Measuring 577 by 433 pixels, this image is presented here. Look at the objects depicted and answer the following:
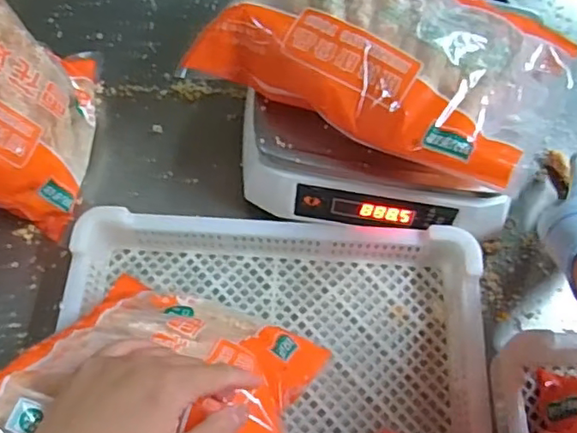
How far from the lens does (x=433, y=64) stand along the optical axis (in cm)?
50.2

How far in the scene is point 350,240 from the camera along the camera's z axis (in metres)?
0.604

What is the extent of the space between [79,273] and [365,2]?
1.190 feet

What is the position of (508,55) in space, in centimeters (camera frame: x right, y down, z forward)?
(18.7, -13.7, 50.0)

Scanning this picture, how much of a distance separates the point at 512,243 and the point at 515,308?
0.072m

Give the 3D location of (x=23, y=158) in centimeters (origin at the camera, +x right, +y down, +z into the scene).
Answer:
(-25.5, -5.6, 56.4)

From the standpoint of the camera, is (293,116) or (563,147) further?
(563,147)

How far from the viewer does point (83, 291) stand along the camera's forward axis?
1.834 ft

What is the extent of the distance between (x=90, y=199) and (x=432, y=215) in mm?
373

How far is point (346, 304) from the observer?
591 millimetres

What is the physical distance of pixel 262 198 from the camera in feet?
1.976

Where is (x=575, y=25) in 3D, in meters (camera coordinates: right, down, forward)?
(0.367, -0.244, 0.751)

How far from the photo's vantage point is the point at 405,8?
0.508m

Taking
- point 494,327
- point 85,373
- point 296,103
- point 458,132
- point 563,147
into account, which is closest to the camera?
point 85,373

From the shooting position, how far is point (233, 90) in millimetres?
699

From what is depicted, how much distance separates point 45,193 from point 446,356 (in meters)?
0.431

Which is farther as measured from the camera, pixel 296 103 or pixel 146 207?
pixel 146 207

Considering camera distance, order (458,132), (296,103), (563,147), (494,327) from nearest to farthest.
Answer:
(458,132), (296,103), (494,327), (563,147)

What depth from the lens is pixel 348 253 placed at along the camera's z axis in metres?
0.612

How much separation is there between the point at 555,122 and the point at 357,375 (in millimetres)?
381

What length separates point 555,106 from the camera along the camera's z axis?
2.298 feet

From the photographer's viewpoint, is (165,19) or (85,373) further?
(165,19)

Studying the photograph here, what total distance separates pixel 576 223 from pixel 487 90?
144 mm
